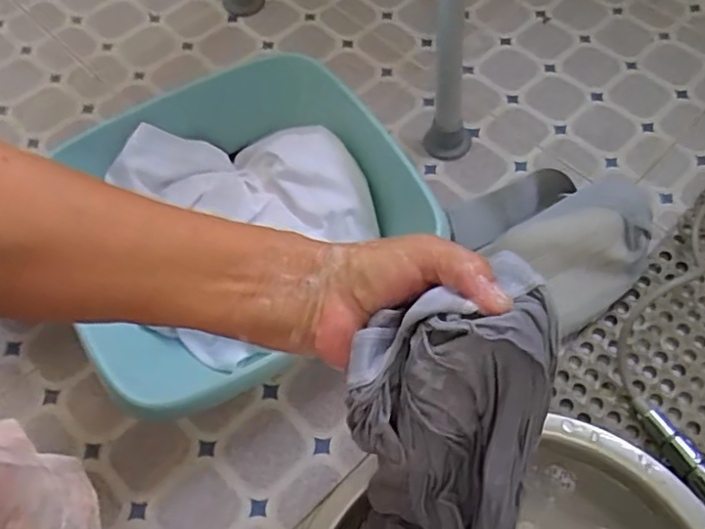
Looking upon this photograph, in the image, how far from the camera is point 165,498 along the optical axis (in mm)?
586

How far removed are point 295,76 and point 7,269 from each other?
420 mm

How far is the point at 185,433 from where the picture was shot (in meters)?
0.611

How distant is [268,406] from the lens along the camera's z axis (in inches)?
24.29

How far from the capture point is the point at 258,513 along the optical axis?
1.863ft

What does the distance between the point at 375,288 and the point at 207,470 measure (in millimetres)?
341

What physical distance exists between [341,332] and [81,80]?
703 mm

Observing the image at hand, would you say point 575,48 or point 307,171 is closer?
point 307,171

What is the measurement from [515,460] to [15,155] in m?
0.294

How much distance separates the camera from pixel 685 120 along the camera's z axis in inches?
29.03

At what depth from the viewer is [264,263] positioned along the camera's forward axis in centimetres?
34.4

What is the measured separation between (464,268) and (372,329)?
5.9 cm

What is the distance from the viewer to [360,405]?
33.0 cm

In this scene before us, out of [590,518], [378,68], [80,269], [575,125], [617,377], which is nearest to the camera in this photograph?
[80,269]

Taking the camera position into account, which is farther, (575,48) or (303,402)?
(575,48)

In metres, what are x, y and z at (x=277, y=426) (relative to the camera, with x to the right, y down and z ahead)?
(-0.068, 0.152, 0.603)

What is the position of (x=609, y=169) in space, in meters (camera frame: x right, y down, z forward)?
(0.304, -0.112, 0.714)

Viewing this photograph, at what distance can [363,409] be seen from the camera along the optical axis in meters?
0.331

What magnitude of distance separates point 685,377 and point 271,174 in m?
0.460

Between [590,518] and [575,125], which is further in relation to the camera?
[575,125]

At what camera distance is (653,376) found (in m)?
0.577

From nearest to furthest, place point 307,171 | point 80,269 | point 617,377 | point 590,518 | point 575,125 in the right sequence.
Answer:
point 80,269
point 590,518
point 617,377
point 307,171
point 575,125

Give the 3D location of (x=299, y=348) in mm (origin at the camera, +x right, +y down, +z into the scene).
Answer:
(-28, 46, 350)
